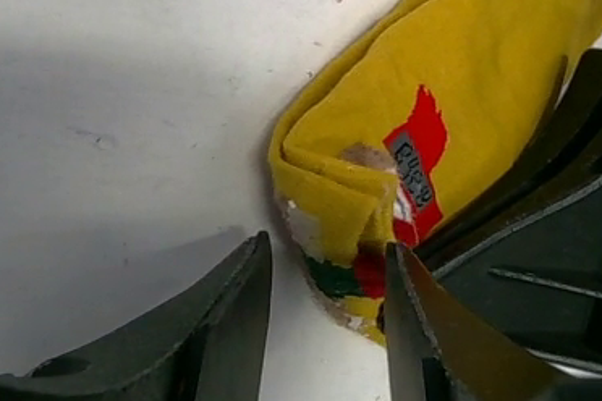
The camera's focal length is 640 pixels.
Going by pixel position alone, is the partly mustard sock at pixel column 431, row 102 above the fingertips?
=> yes
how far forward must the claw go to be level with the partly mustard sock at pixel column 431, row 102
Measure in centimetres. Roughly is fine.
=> 6 cm
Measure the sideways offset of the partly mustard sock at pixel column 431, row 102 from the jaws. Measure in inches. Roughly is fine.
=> 1 in right
